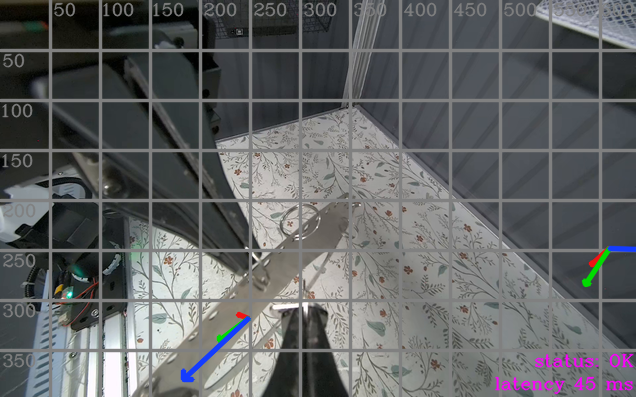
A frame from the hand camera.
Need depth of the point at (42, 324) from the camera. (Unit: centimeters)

34.3 cm.

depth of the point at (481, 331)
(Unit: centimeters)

38.4 cm.

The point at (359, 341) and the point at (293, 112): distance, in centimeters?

65.7 cm.

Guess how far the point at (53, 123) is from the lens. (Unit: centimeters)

6.7 cm.

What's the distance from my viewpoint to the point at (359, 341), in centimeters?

36.2 cm.

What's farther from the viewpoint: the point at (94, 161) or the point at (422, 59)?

The point at (422, 59).

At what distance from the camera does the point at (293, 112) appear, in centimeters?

77.9 cm.

